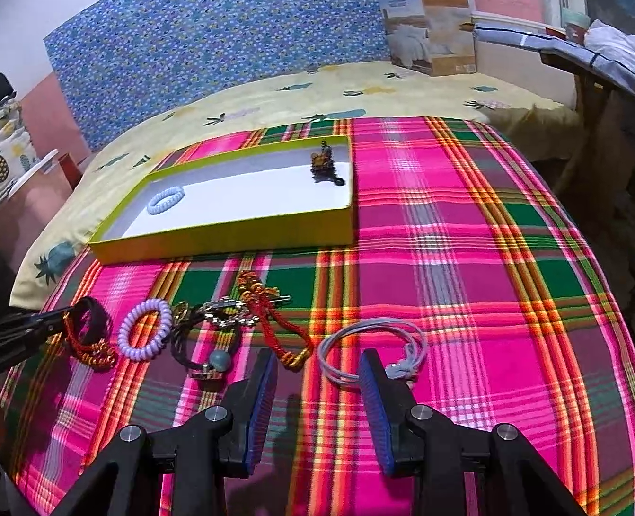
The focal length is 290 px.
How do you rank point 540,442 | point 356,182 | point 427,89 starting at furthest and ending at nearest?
1. point 427,89
2. point 356,182
3. point 540,442

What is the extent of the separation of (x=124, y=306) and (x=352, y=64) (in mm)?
1564

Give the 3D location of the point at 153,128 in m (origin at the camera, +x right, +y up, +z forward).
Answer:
(-0.721, 0.596, 1.058)

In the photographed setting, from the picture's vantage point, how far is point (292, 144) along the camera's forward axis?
31.6 centimetres

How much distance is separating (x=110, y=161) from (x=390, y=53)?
4.931 ft

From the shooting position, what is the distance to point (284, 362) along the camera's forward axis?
152 mm

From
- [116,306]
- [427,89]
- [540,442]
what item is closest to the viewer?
[540,442]

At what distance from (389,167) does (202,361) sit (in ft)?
0.852

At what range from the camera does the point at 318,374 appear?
15.0cm

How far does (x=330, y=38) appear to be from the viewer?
120.5 centimetres

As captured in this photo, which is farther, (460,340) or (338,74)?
(338,74)

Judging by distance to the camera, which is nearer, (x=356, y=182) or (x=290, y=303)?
(x=290, y=303)

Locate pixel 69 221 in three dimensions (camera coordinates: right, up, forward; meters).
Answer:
(-0.643, 0.114, 0.552)

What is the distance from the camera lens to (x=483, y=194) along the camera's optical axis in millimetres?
245

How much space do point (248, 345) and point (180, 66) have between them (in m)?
1.493

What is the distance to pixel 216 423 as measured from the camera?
6.7 centimetres

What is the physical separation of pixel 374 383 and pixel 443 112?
0.770 m

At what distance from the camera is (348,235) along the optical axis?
21.3 centimetres

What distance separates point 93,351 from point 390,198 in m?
0.285

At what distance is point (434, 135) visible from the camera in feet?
1.156

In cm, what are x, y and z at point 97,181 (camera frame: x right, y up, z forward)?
(-73.4, 27.9, 75.2)

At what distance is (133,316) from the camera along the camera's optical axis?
0.635 feet

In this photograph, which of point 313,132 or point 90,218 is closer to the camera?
point 313,132
